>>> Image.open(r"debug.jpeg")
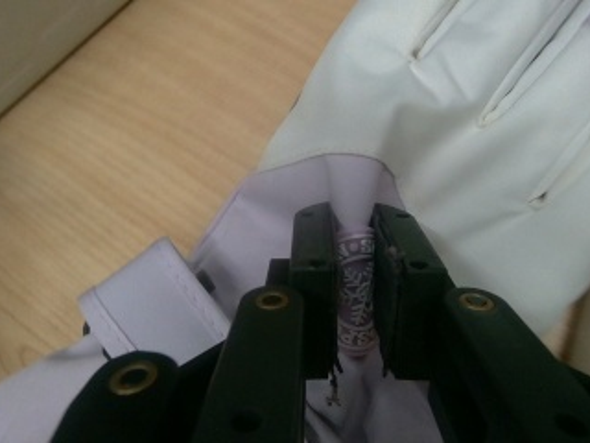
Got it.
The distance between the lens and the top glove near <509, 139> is 114 mm.
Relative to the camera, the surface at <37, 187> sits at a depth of 218 mm.
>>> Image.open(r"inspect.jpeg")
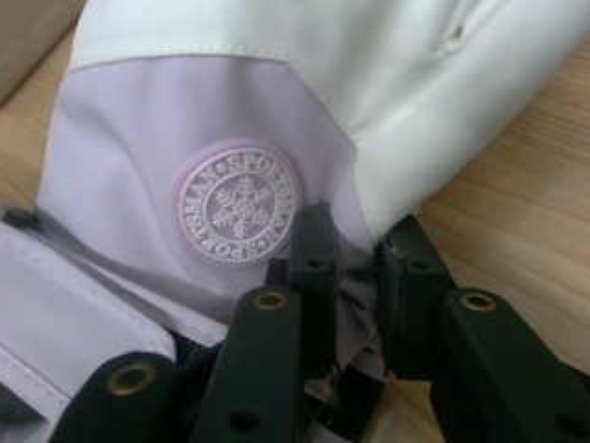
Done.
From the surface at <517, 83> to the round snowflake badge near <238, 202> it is 63 mm.
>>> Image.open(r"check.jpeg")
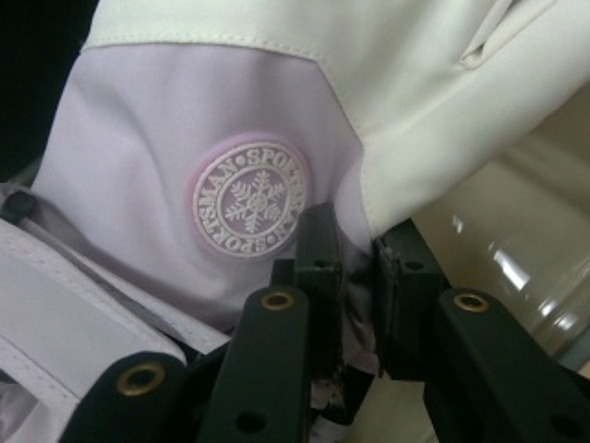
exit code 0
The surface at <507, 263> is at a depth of 182 mm.
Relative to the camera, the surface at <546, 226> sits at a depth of 183 mm.
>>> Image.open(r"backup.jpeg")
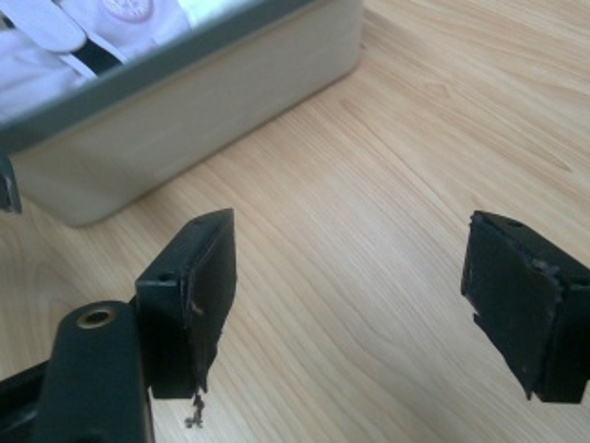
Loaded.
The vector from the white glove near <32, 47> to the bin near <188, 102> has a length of 99 mm.
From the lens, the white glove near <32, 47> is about 237 mm away.
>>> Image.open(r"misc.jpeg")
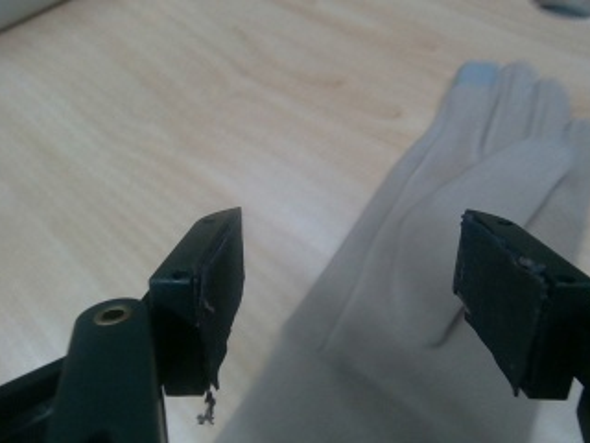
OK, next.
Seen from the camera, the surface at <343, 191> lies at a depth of 194 mm.
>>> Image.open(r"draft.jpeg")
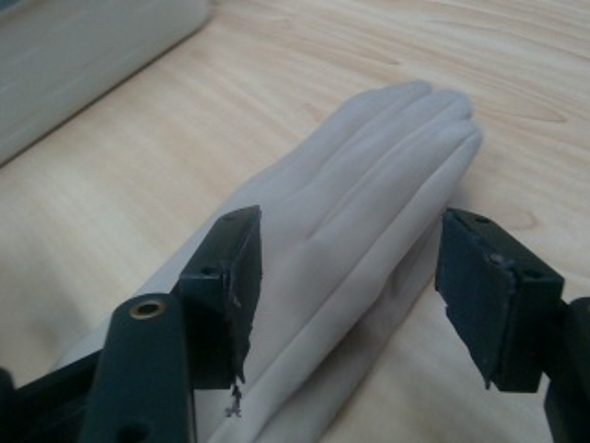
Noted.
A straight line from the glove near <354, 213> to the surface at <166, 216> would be 113 mm long.
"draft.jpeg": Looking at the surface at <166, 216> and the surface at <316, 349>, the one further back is the surface at <166, 216>.
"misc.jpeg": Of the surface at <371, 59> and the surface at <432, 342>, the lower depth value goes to the surface at <432, 342>.
